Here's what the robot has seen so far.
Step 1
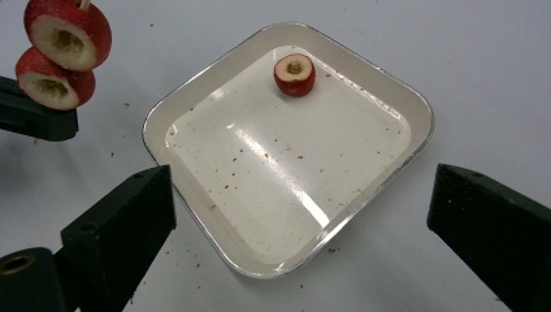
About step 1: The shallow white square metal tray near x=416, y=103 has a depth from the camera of 0.17 m.
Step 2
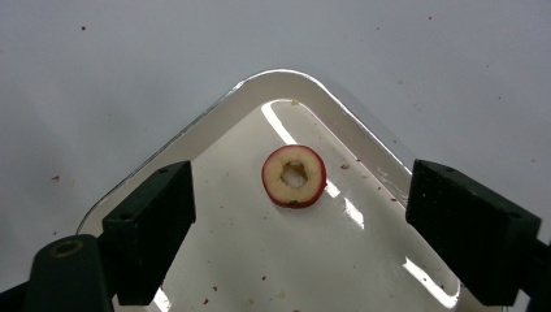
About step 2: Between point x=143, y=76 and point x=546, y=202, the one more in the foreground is point x=546, y=202.
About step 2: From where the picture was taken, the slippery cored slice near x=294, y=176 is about 0.13 m away.
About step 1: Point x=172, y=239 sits 0.17 m from the camera.
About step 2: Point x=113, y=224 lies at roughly 0.06 m from the camera.
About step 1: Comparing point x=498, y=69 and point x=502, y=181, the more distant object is point x=498, y=69.
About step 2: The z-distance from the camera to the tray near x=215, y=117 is 0.14 m.
